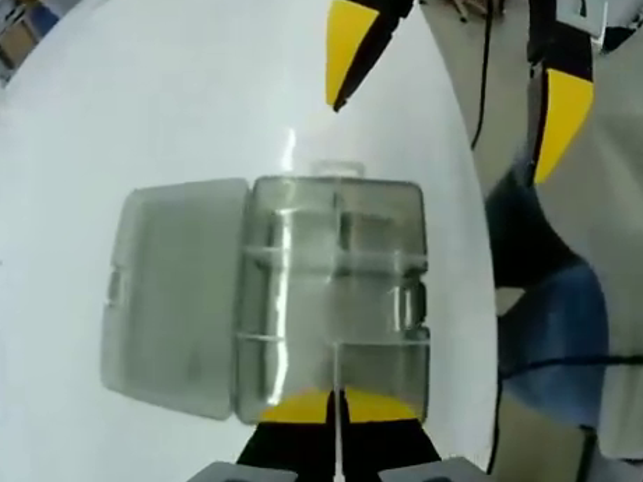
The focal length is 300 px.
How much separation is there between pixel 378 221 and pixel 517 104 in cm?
167.4

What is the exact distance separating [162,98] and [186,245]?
20.8cm

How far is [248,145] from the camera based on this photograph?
0.264 meters

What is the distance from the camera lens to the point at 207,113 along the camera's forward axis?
27.8 centimetres

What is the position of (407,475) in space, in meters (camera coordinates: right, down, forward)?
(0.019, 0.053, 0.050)

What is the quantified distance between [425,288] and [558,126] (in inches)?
5.14

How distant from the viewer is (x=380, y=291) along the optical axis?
22.1cm

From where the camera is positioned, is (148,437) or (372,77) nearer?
(148,437)

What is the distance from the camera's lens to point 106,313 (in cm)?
18.3

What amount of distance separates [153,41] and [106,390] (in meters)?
0.491

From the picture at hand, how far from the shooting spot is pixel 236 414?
15.1 centimetres

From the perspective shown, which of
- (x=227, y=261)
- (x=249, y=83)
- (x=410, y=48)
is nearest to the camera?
(x=227, y=261)

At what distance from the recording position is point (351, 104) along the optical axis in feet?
0.925

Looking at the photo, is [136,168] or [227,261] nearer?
[227,261]

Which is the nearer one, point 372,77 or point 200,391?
point 200,391

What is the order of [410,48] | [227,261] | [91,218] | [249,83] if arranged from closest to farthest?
[227,261], [91,218], [249,83], [410,48]

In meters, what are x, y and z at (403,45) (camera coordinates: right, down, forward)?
(0.105, -0.264, 0.324)

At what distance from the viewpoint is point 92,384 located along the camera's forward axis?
0.189m

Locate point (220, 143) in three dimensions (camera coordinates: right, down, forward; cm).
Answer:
(-9.8, -9.5, 26.5)

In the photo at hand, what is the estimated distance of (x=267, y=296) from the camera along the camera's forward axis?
0.721 feet

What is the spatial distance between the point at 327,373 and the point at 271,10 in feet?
1.604

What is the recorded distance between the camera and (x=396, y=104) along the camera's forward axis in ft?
0.933

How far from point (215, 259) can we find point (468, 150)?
25.8cm
